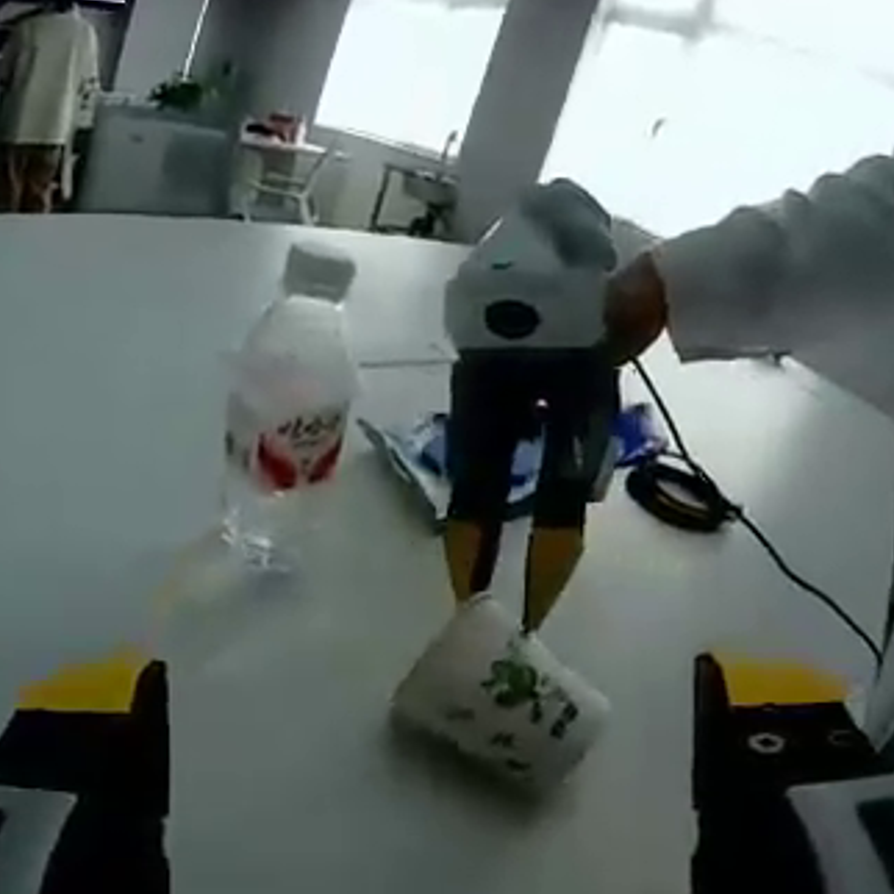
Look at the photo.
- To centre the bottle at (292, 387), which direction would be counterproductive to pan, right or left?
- Right.
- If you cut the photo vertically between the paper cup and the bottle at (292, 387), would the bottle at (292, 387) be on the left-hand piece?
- Yes.
